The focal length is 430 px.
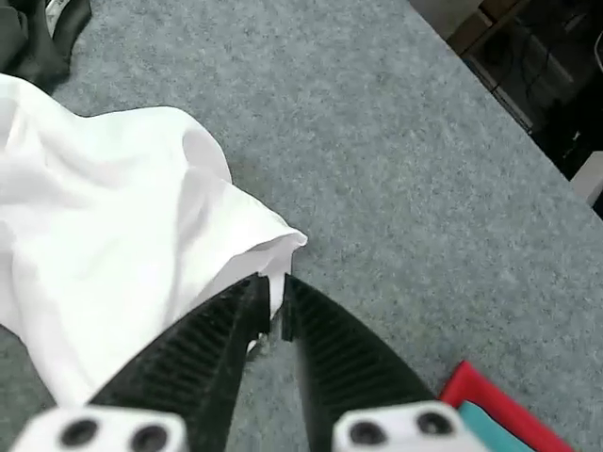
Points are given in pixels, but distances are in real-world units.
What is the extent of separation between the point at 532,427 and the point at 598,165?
3.129 ft

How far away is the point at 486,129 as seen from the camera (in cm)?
35.0

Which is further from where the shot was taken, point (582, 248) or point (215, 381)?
point (582, 248)

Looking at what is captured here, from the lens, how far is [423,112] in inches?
13.46

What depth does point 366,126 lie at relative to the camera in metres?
0.331

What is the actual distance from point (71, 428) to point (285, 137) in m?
0.264

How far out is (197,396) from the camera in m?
0.085

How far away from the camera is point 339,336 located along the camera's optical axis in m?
0.103

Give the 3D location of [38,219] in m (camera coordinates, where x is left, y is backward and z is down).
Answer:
(0.138, -0.230, 0.000)

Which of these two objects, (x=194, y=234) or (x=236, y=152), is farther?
(x=236, y=152)

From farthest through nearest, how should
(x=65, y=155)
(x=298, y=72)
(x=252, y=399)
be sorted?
(x=298, y=72), (x=252, y=399), (x=65, y=155)

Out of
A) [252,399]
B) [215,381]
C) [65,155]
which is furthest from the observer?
[252,399]

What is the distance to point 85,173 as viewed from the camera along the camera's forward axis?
23.6 cm

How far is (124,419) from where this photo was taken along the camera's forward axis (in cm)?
7.5

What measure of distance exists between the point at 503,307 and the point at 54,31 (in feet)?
1.241

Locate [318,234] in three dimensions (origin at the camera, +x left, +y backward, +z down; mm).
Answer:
(-16, -310, 11)

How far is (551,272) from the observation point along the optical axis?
0.341 meters

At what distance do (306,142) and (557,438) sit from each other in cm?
28.0

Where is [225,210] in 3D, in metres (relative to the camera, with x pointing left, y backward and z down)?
(0.040, -0.239, -0.006)

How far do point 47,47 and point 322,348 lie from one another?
11.33 inches

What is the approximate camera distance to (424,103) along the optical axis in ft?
1.127

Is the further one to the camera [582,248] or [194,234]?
[582,248]

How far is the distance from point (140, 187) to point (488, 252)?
0.845ft
